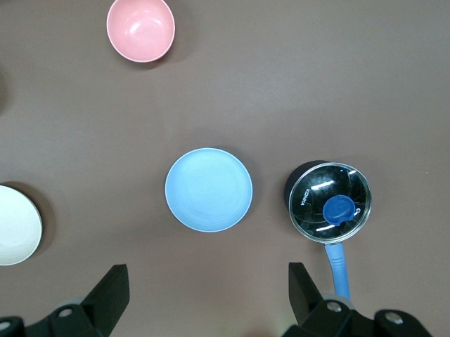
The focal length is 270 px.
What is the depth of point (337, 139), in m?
0.62
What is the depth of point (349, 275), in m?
0.68
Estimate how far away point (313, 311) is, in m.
0.11
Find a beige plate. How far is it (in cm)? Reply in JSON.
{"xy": [14, 225], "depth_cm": 64.0}
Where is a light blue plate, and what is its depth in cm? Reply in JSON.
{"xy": [209, 189], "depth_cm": 64.2}
